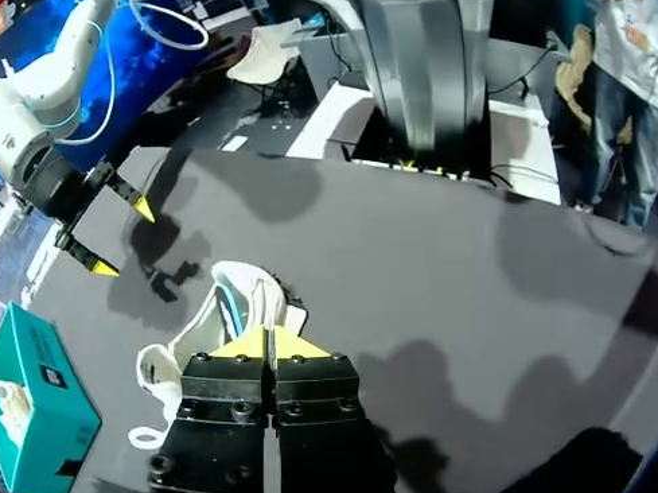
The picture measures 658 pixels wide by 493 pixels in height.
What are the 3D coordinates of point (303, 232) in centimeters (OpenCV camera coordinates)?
(-3.8, -2.1, 42.0)

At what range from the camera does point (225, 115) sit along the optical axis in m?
2.25

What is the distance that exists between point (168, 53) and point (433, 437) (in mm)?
2769

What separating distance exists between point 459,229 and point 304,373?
1.086ft

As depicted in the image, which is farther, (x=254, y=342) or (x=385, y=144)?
(x=385, y=144)

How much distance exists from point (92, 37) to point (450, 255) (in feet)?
2.27

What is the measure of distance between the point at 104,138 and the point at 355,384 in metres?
2.32

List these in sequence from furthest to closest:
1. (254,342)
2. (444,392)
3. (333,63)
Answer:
1. (333,63)
2. (444,392)
3. (254,342)

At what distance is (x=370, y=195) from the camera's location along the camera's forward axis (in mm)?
422

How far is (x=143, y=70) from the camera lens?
1587 mm

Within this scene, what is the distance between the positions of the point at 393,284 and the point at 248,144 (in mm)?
1855

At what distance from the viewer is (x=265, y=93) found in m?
2.04

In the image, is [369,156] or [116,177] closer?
[116,177]

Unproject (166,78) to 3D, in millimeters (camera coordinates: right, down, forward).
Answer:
(-1336, -1421, 1815)

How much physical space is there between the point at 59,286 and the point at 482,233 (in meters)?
0.97

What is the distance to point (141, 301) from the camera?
427 mm

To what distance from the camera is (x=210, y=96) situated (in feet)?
8.56

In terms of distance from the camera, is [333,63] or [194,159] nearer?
[194,159]

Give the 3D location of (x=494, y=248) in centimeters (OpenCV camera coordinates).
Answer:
(21.8, 0.7, 32.8)

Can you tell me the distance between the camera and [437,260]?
13.57 inches

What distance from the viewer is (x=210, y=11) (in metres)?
3.16

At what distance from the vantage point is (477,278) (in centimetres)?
31.8

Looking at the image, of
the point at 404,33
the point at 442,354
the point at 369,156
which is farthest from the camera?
the point at 369,156
